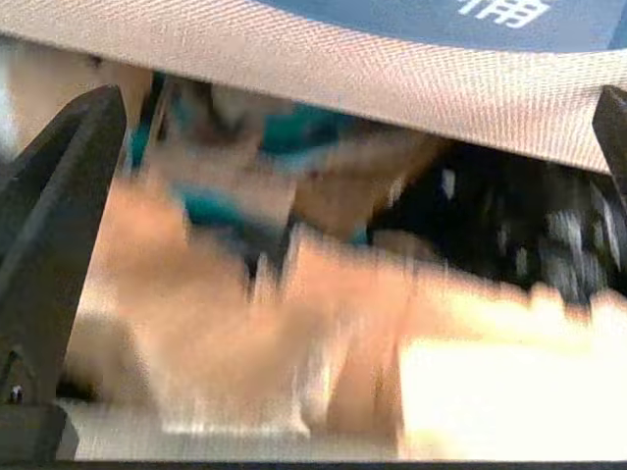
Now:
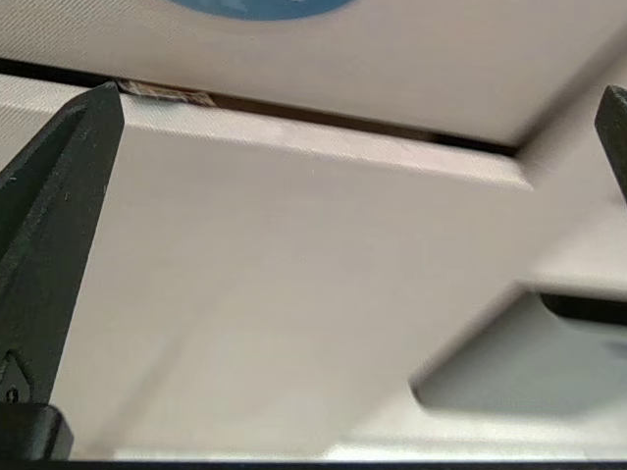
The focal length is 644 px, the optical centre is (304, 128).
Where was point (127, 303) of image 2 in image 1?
out of view
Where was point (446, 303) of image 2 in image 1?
out of view
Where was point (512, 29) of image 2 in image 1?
out of view
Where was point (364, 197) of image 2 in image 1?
out of view
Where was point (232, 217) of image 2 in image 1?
out of view
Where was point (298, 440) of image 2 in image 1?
out of view
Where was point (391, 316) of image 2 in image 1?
out of view
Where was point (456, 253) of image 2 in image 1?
out of view
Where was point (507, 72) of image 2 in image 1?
out of view
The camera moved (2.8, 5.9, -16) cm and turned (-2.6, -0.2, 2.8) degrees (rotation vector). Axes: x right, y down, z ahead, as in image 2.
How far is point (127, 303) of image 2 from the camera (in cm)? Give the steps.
In image 1: out of view, so can't triangulate
Estimated depth: about 38.9 cm
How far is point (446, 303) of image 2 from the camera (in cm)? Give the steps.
In image 1: out of view, so can't triangulate
Estimated depth: about 42.3 cm
